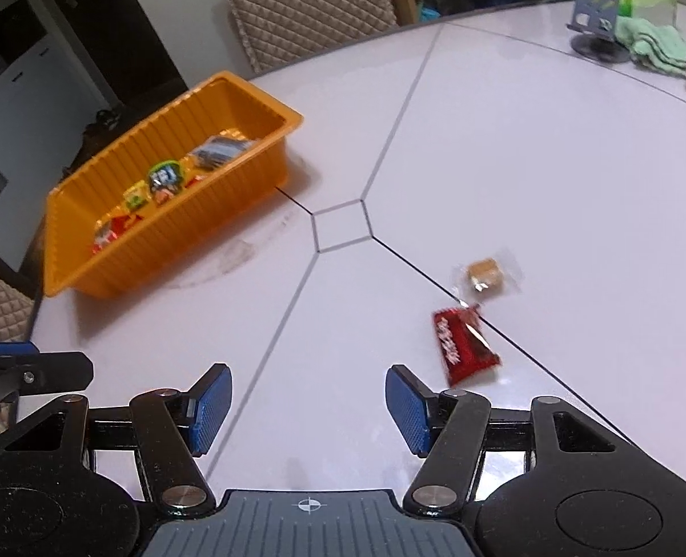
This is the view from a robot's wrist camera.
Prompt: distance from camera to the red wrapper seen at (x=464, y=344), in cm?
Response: 24.6

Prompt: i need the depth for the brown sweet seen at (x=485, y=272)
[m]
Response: 0.273

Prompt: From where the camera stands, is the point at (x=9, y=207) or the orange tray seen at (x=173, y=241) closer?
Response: orange tray seen at (x=173, y=241)

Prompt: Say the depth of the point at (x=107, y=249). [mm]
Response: 315

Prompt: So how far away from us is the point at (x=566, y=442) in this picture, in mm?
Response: 78

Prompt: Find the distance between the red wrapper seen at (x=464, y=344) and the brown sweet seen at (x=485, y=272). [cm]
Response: 5.6

